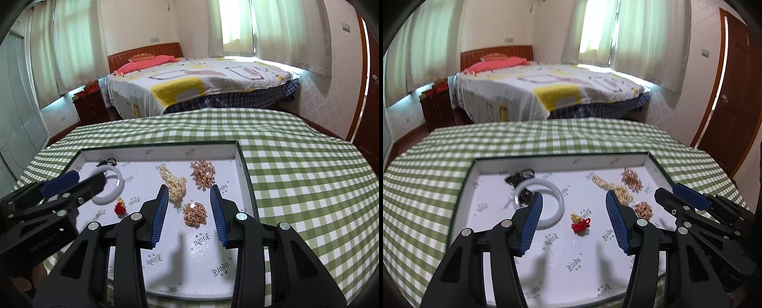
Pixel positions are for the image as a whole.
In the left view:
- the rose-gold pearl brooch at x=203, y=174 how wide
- Maybe 3.8 centimetres.
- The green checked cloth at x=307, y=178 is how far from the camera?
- About 18.3 centimetres.
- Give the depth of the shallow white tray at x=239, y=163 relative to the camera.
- It's about 20.7 centimetres away.
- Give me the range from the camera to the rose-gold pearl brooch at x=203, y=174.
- Its depth is about 20.5 centimetres.
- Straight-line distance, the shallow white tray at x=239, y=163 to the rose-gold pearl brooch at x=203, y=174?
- I'd say 5.6 centimetres.
